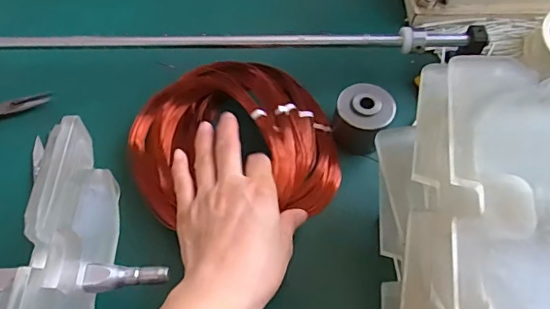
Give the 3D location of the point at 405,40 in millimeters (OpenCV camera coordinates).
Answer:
(116, -103, 446)

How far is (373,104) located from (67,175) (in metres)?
0.25

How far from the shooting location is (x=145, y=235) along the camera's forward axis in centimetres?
38.1

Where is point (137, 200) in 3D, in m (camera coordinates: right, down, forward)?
(-0.114, 0.038, 0.392)

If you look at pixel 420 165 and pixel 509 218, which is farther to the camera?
pixel 420 165

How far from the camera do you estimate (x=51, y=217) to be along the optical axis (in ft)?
0.94

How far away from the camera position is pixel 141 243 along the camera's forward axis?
38.0cm

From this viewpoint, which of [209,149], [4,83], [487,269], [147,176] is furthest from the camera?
[4,83]

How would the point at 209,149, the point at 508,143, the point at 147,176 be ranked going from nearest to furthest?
the point at 508,143 < the point at 209,149 < the point at 147,176

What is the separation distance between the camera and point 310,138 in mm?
425

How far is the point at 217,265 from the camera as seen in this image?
29.8 centimetres

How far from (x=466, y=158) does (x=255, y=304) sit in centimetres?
14.5

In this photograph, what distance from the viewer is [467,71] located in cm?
29.9

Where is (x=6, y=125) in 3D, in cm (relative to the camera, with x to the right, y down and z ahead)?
(-26.5, -2.8, 45.1)

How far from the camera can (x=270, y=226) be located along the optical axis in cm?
31.8

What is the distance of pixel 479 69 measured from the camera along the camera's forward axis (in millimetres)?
299

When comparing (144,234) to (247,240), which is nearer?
(247,240)

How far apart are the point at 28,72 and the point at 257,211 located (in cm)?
32.4

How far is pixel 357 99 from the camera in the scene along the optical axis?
417 mm

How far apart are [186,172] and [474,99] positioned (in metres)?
0.20

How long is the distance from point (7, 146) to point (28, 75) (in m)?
0.08

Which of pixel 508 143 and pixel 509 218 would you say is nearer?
pixel 509 218

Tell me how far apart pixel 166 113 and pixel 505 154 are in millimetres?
282
